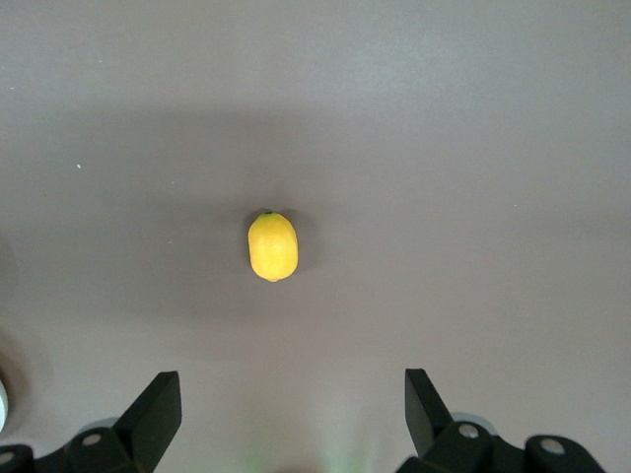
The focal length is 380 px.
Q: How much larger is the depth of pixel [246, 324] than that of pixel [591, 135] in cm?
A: 10.0cm
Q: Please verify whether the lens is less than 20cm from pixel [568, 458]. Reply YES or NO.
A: YES
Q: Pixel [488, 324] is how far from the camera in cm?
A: 56.2cm
